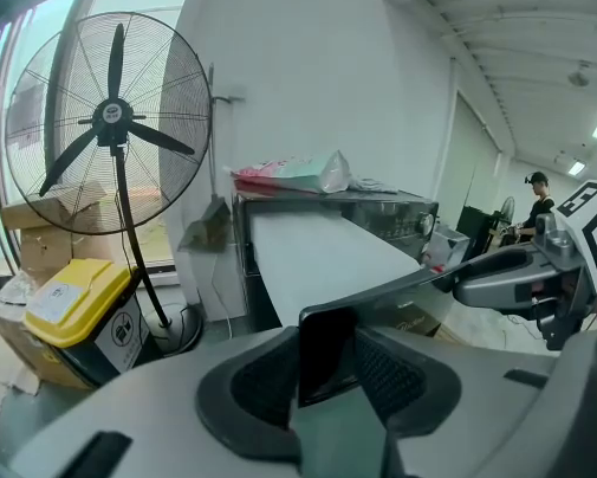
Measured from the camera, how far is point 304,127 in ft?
2.960

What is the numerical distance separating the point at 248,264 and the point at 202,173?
70.2 centimetres

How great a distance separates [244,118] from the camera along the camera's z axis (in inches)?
30.74

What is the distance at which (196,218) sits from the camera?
2.814 ft

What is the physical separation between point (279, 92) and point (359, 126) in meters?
0.550

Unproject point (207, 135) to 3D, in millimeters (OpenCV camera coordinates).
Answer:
(-384, -425, 655)

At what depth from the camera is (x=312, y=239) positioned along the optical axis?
19.6cm

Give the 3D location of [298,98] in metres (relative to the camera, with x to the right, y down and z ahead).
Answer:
(-0.018, -0.749, 0.821)

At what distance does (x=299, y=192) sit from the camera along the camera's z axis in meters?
0.331

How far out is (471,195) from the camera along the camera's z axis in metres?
2.434

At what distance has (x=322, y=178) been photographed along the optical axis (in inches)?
11.86

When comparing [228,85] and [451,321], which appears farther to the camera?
[451,321]

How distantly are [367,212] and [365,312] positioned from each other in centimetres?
27.7

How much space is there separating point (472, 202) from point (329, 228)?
4.186 meters

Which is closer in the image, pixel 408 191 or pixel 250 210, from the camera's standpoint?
pixel 250 210

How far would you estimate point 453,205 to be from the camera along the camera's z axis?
220.9cm

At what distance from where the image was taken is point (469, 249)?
1.746 metres

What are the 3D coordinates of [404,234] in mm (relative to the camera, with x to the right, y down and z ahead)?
(278, -12, 419)

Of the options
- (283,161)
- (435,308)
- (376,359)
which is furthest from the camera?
(283,161)

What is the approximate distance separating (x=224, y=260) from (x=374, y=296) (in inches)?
33.19

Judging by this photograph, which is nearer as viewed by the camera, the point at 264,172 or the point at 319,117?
the point at 264,172

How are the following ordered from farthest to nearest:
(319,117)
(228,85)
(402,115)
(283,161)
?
(402,115), (319,117), (228,85), (283,161)

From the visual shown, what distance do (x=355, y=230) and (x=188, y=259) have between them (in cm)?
97.2
